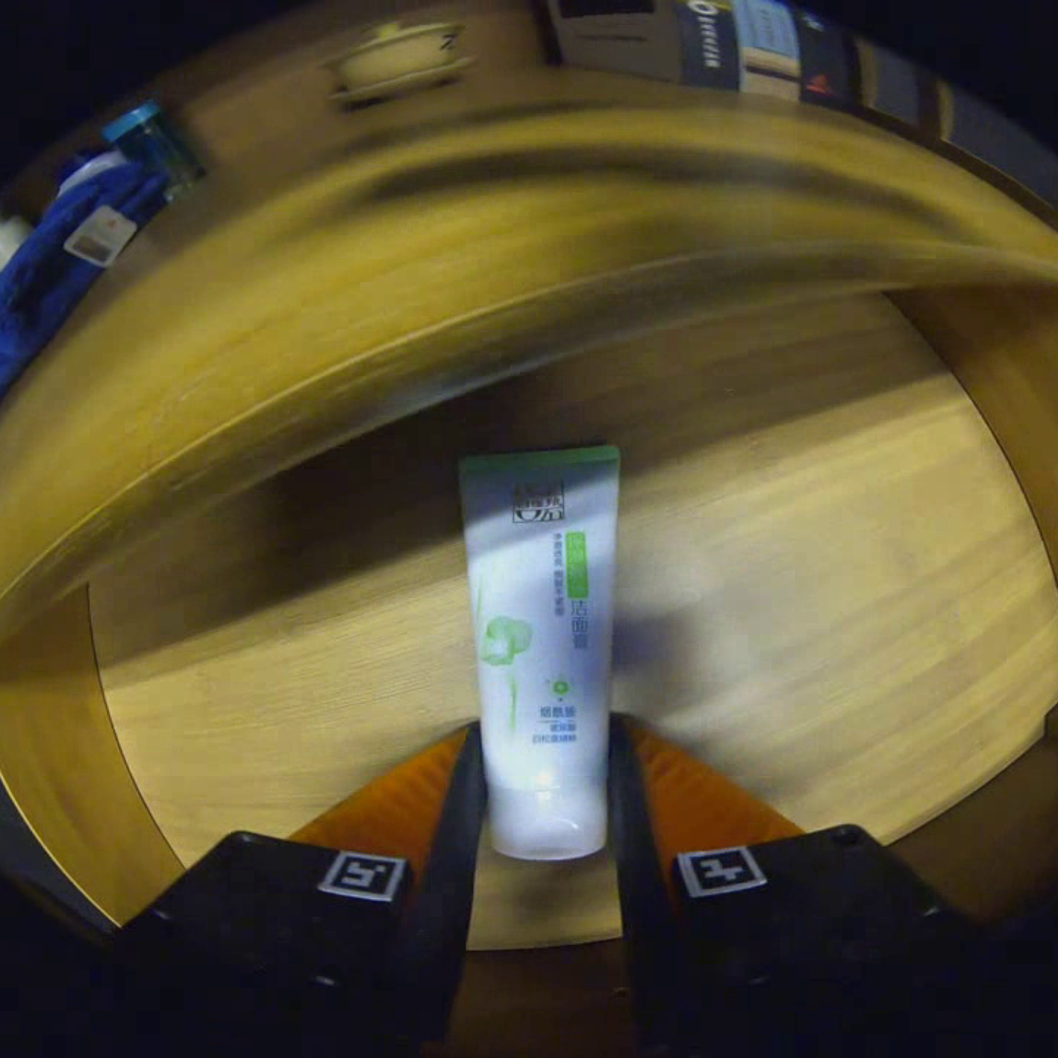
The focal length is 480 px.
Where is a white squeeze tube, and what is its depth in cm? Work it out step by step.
Location: (540, 494)
Edges: (475, 653), (610, 653)
Size in pixels = 610 − 475 = 135 px
Real size ≈ 3.9 cm
Depth = focal length × real size ÷ size in pixels = 480 × 3.9 ÷ 135 = 13.9 cm
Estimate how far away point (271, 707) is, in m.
0.167
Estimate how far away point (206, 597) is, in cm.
17.1
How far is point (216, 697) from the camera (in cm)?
17.1
